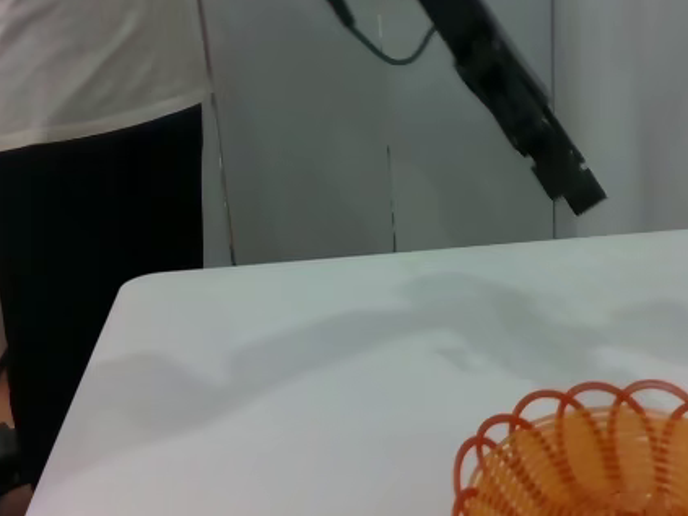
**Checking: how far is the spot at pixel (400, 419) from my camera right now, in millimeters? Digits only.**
545

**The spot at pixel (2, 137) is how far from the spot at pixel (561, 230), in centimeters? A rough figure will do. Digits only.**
112

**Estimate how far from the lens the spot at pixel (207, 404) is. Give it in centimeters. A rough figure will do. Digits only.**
57

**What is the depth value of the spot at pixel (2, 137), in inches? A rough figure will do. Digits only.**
40

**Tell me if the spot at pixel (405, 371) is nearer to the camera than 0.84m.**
Yes

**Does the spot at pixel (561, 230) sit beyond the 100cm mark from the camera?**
Yes

